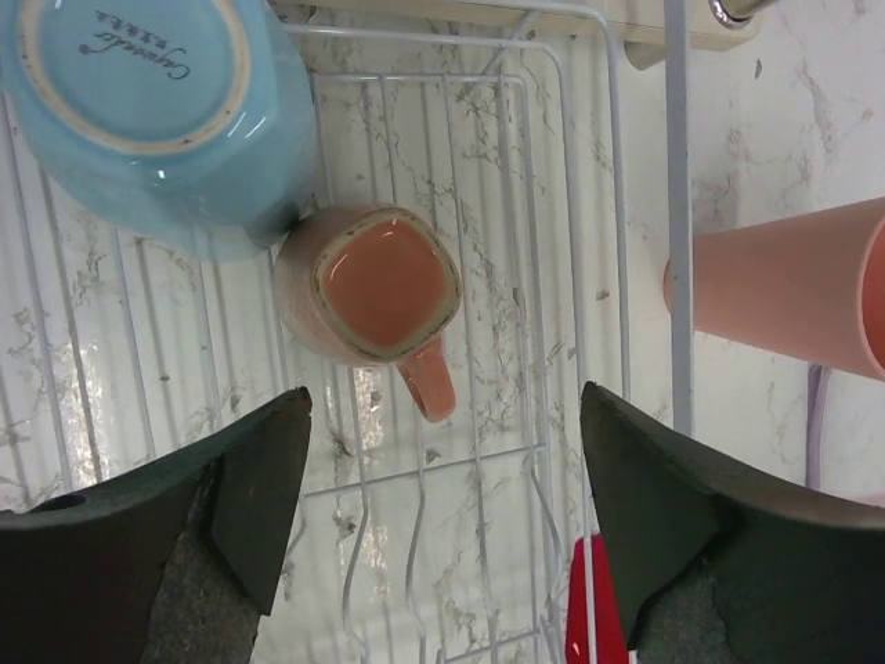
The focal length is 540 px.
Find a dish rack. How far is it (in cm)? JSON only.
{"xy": [434, 533], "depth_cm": 30.4}
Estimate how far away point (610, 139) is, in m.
0.318
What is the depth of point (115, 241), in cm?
23.3
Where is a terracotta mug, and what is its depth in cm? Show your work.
Location: (367, 282)
Endpoints: (346, 362), (428, 227)
Size in pixels = √((428 − 346)² + (362 − 227)²) = 158 px
Actual size ≈ 5.0 cm
Depth = focal length × actual size / size in pixels = 540 × 5.0 / 158 = 17.1 cm
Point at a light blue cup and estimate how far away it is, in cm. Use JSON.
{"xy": [163, 109], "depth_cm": 12.4}
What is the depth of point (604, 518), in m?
0.126
